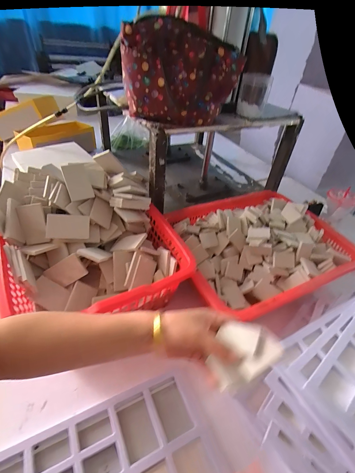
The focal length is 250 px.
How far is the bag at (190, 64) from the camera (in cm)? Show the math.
Edge pixels: (121, 62), (244, 62)
True size ≈ 28.1 cm
Size in the image = 244 − 121 = 123 px
Depth = focal length × true size ÷ size in the image = 250 × 28.1 ÷ 123 = 57.1 cm
